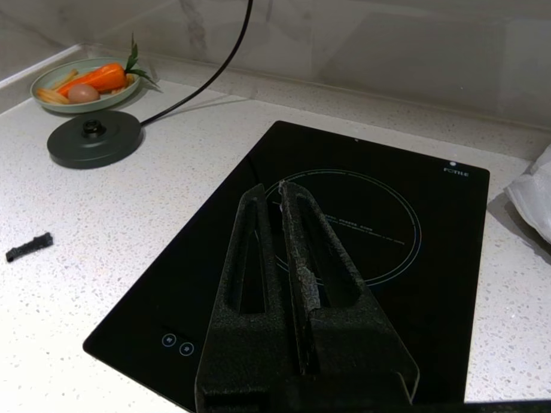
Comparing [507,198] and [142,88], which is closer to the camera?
[507,198]

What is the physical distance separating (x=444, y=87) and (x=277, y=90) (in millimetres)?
246

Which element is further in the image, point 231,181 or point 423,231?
point 231,181

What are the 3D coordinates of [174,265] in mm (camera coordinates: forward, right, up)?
(399, -105, -61)

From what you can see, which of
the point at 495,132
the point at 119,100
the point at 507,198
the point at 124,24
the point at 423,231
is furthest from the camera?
the point at 124,24

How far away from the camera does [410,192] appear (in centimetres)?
48.1

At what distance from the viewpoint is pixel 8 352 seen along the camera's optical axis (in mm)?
330

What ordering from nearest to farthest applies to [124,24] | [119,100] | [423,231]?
[423,231] < [119,100] < [124,24]

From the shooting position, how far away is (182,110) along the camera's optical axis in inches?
24.85

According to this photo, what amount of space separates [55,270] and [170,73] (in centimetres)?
43.6

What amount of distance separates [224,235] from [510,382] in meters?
0.289

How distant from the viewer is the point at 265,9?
1.888 feet

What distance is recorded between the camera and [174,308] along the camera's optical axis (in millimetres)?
362

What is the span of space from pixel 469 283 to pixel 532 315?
2.19 inches

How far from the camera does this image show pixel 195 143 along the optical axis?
0.564 m

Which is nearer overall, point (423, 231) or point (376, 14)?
point (423, 231)

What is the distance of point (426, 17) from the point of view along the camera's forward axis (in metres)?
0.499

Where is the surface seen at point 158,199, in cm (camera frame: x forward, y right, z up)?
(47.6, -14.6, 0.9)

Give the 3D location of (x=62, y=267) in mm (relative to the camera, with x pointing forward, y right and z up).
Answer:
(398, -227, -65)

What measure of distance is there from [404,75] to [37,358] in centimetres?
54.9

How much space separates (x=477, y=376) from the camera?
1.070ft

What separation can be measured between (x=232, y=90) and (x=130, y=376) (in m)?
0.491

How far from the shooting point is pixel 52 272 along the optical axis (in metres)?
0.393
